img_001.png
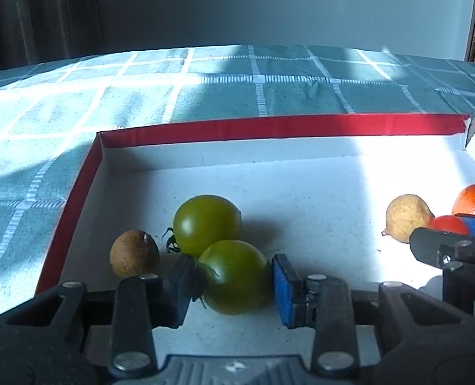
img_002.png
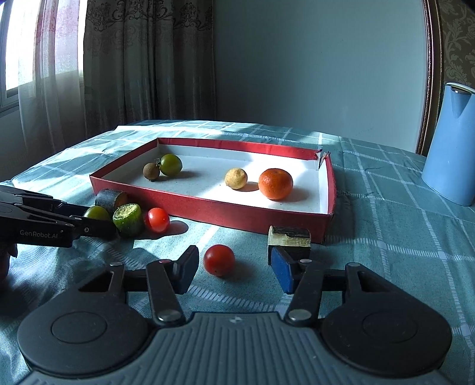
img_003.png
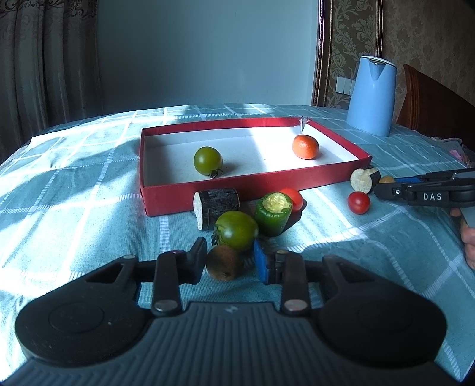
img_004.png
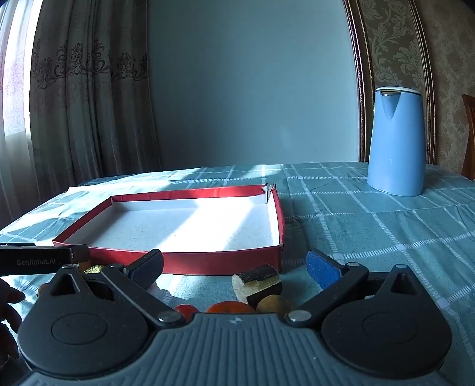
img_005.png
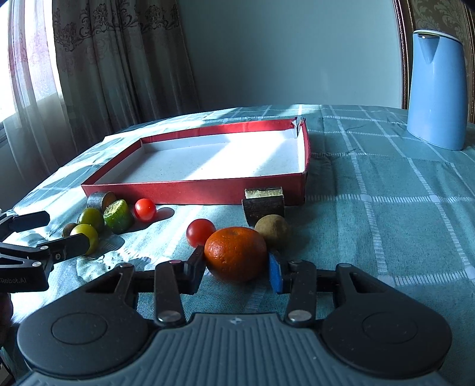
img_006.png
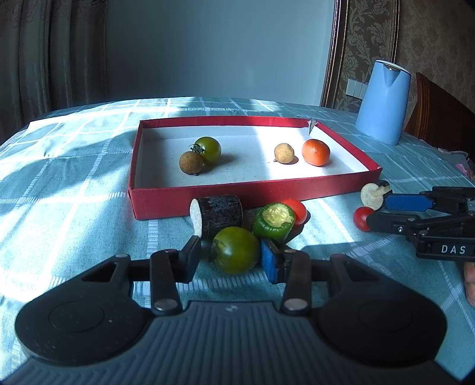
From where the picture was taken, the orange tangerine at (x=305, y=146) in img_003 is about 31.9 cm away.
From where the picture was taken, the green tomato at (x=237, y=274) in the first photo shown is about 13.5 cm away.
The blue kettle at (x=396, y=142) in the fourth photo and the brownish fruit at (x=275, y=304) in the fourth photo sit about 41.4 cm from each other.
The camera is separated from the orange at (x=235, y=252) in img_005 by 12.2 cm.
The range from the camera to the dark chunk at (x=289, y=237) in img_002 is 17.5 cm.
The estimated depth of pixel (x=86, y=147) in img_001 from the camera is 27.6 cm.
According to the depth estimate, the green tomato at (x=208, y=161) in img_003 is 25.6 cm from the camera.
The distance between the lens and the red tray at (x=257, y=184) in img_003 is 22.4 cm.
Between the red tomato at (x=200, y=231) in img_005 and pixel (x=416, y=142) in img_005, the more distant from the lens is pixel (x=416, y=142) in img_005.
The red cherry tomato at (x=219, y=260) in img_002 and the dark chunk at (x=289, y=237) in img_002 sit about 6.0 cm from each other.
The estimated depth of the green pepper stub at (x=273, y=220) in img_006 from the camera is 16.7 cm.
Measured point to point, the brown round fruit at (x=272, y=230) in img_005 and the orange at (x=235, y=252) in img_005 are 5.2 cm apart.
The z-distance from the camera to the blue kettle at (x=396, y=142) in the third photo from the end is 35.9 cm.
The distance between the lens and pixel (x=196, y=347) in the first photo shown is 14.5 cm.
